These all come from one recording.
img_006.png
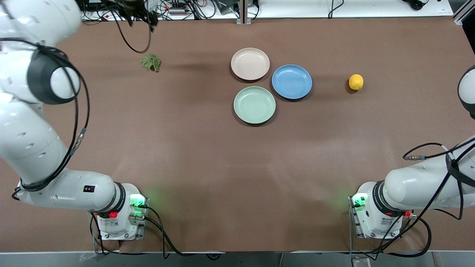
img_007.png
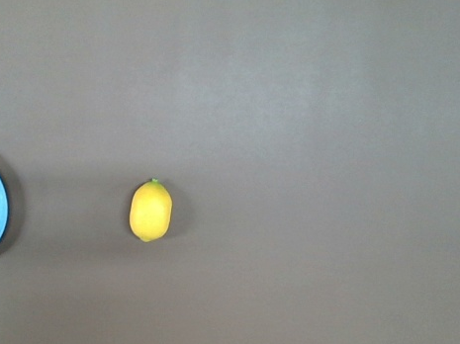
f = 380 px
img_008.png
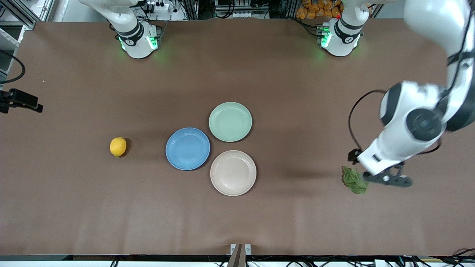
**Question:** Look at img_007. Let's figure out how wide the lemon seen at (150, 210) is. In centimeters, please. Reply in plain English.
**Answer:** The physical width of the lemon seen at (150, 210) comes out to 6.1cm.

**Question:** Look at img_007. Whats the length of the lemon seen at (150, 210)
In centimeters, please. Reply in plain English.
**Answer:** The actual length of the lemon seen at (150, 210) is close to 9.3cm.

